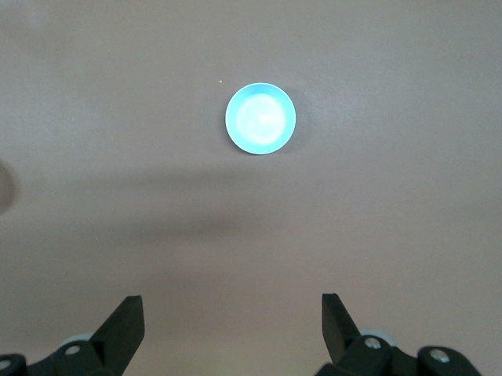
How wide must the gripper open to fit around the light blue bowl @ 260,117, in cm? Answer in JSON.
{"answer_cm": 12.3}

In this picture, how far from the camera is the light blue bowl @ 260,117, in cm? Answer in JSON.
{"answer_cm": 55.1}

